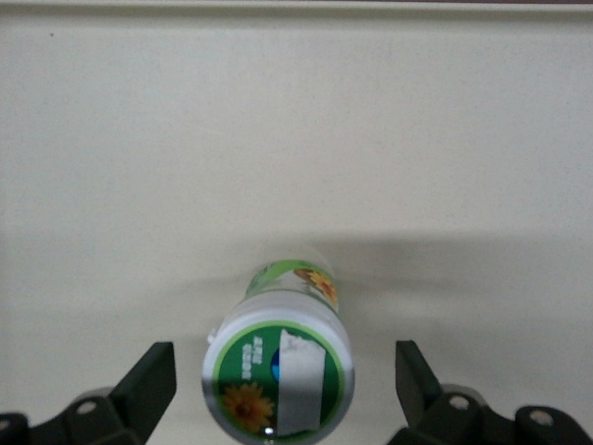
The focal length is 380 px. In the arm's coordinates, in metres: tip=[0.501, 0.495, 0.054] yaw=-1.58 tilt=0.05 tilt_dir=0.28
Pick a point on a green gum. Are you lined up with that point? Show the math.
Green gum: at (279, 371)
Going straight down, the gripper lands at: (287, 344)
Offset right in the picture: about -0.001 m
Offset up in the picture: about 0.001 m
Picture right, in the arm's axes = (cos(yaw), sin(yaw)) = (cos(-1.58), sin(-1.58)) = (-0.009, -1.000)
Picture up, in the arm's axes = (-sin(yaw), cos(yaw)) = (1.000, -0.009)
Move = offset right * picture right + offset up * picture up = -0.001 * (-0.009, -1.000) + 0.001 * (1.000, -0.009) = (0.001, 0.001) m
Goal = tip + move = (0.501, 0.495) + (0.001, 0.001) = (0.502, 0.496) m
Length of the move = sqrt(0.001^2 + 0.001^2) = 0.001 m
Lined up (within 0.02 m)? 0.001 < 0.02, so yes
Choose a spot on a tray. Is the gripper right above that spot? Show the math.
Tray: at (306, 106)
Going straight down, the gripper lands at: (287, 344)
Offset right in the picture: about 0.008 m
Offset up in the picture: about 0.107 m
Picture right, in the arm's axes = (cos(yaw), sin(yaw)) = (cos(-1.58), sin(-1.58)) = (-0.009, -1.000)
Picture up, in the arm's axes = (-sin(yaw), cos(yaw)) = (1.000, -0.009)
Move = offset right * picture right + offset up * picture up = 0.008 * (-0.009, -1.000) + 0.107 * (1.000, -0.009) = (0.107, -0.009) m
Goal = tip + move = (0.501, 0.495) + (0.107, -0.009) = (0.608, 0.486) m
Length of the move = sqrt(0.107^2 + (-0.009)^2) = 0.107 m
Lined up (within 0.02 m)? 0.107 >= 0.02, so no
